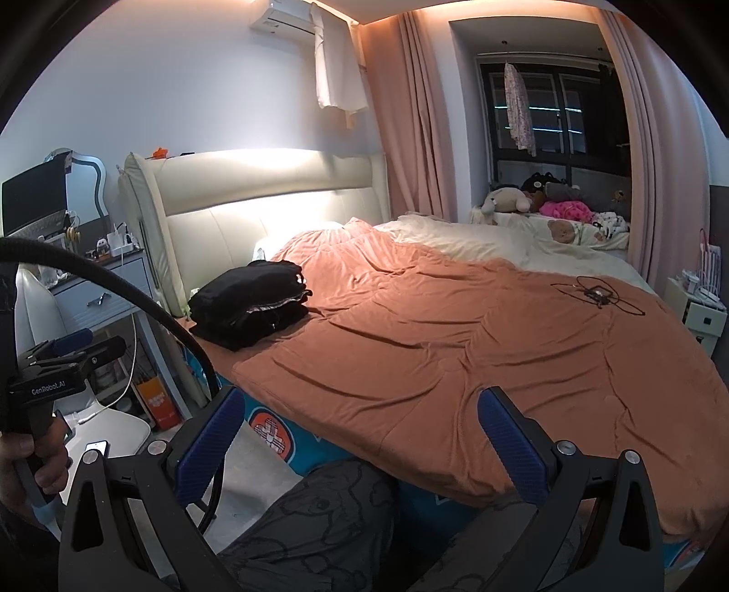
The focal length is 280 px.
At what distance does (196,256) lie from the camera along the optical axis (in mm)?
1004

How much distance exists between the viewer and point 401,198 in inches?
75.29

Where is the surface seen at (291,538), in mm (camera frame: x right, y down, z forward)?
(-74, 246, 221)

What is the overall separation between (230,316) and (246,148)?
44.31 inches

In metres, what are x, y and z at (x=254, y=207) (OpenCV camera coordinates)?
(-0.505, -0.468, 1.232)

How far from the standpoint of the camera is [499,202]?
1459mm

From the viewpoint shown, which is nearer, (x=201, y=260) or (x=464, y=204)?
(x=201, y=260)

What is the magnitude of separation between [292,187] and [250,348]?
1.04m

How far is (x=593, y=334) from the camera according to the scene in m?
0.47

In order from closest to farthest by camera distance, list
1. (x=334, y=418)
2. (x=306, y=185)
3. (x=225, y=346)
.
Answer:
(x=334, y=418)
(x=225, y=346)
(x=306, y=185)

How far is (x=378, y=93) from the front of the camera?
1650mm

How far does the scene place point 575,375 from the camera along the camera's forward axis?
0.38 metres

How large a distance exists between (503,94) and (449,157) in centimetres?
84.1

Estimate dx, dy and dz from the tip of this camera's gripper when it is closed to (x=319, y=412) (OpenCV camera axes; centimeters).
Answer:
(-6.8, 13.4, 30.3)

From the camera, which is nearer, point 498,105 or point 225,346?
point 225,346

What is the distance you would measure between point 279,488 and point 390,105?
7.263 feet

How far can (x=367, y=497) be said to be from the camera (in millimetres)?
295

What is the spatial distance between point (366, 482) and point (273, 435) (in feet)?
0.95

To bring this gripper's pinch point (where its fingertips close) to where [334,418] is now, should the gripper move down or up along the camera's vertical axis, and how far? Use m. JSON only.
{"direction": "down", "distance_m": 0.135}

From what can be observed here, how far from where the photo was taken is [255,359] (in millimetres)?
597

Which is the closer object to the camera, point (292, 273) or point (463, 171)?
point (292, 273)

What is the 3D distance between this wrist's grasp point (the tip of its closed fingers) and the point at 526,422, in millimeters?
74

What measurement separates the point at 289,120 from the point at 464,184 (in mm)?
1178

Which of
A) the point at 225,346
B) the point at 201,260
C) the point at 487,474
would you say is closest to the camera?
the point at 487,474

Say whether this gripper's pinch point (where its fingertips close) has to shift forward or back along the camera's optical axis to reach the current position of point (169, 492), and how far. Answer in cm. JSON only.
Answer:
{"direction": "back", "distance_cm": 8.2}

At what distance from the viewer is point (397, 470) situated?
1.080 feet

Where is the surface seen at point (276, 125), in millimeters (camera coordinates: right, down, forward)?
(-498, -1055, 1373)
